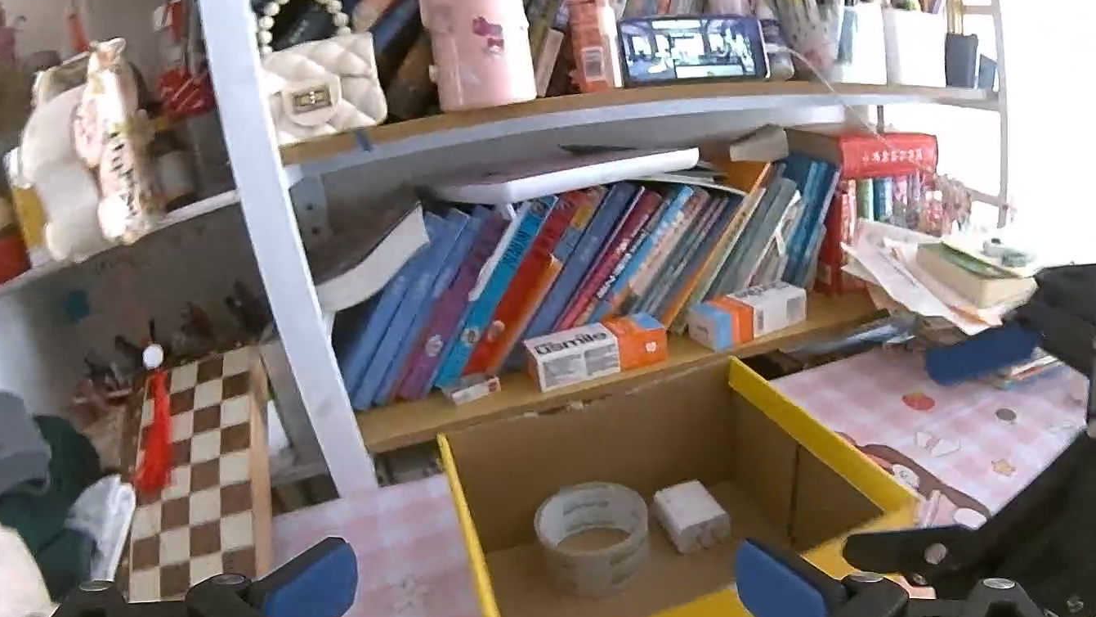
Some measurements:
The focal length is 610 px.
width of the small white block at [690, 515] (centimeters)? 4.7 centimeters
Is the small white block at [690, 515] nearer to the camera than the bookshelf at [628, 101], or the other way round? the small white block
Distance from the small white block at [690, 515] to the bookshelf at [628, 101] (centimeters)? 37.6 centimeters
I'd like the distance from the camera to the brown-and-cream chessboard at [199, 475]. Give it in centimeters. 45.9 centimeters
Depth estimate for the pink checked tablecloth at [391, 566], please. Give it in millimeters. 478 millimeters
